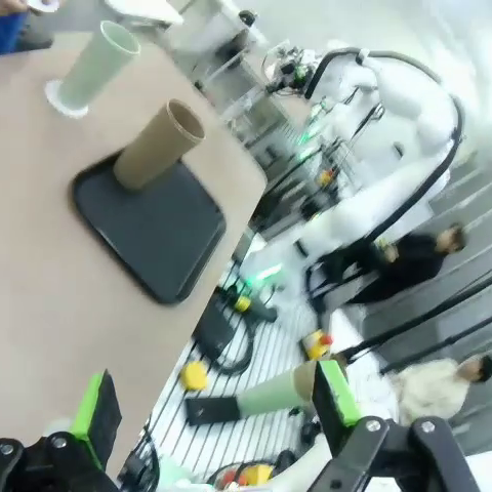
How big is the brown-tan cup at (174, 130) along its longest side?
The longest side of the brown-tan cup at (174, 130) is approximately 169 mm.

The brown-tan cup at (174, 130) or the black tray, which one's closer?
Of the brown-tan cup at (174, 130) and the black tray, the one nearer the lens is the brown-tan cup.

